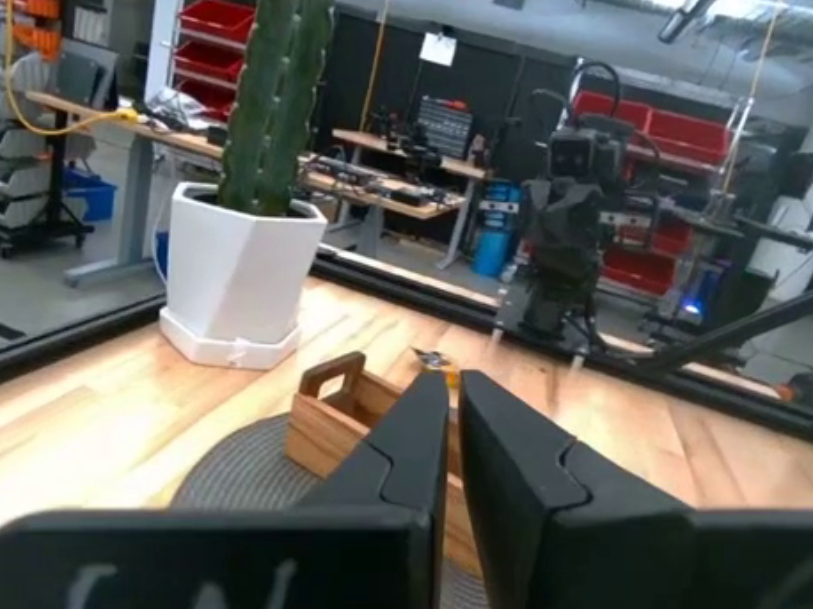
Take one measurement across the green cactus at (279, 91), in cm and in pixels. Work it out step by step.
Actual span ≈ 5.9 cm
Opposite edges: (240, 82), (312, 99)
Apparent span = √((312 − 240)² + (99 − 82)²) = 74 px
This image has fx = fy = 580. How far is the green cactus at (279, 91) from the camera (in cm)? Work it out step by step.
Distance = focal length × actual span / apparent span = 580 × 5.9 / 74 = 46.2 cm
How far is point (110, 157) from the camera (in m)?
3.747
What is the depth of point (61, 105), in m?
2.359
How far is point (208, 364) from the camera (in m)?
0.502
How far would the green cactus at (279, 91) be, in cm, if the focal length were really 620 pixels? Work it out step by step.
Distance = focal length × actual span / apparent span = 620 × 5.9 / 74 = 49.4 cm
